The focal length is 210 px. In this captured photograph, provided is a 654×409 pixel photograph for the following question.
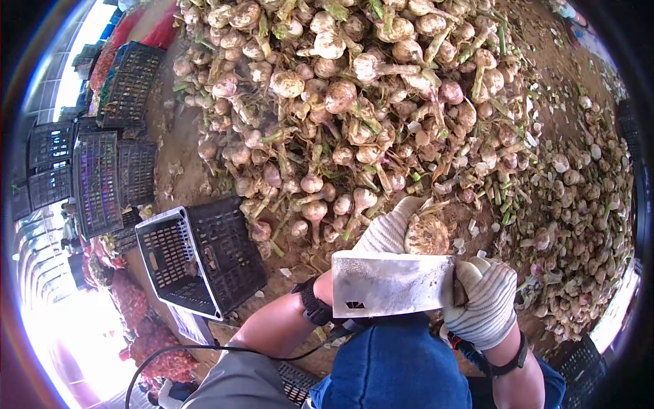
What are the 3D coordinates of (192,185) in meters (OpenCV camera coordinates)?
(-0.517, -0.100, 0.661)

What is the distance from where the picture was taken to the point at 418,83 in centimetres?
27.8

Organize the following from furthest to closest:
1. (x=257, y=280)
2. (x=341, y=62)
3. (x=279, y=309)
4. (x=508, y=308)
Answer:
(x=257, y=280) > (x=341, y=62) > (x=279, y=309) > (x=508, y=308)

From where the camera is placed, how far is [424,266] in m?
0.175

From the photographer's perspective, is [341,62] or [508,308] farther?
[341,62]

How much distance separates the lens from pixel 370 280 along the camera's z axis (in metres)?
0.156

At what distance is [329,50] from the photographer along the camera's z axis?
0.248m

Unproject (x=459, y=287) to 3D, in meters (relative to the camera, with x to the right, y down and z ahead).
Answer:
(0.131, 0.076, 0.172)

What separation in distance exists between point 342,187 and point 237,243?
330 millimetres

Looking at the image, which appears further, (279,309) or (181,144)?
(181,144)

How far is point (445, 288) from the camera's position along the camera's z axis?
0.175 meters

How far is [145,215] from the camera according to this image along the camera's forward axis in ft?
2.459

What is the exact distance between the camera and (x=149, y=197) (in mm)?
718

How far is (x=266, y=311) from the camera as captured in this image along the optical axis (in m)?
0.259

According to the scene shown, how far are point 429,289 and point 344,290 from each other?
0.086m

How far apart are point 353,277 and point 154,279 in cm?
77.5

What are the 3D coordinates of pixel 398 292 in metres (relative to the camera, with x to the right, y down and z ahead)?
(0.058, 0.067, 0.160)

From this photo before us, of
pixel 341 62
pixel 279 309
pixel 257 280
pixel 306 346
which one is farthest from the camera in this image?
pixel 306 346

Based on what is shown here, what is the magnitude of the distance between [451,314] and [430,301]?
0.156 ft

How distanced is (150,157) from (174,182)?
22.2 cm

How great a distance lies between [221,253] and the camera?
474 millimetres

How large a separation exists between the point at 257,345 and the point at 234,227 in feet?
1.260

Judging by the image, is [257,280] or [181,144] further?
[181,144]
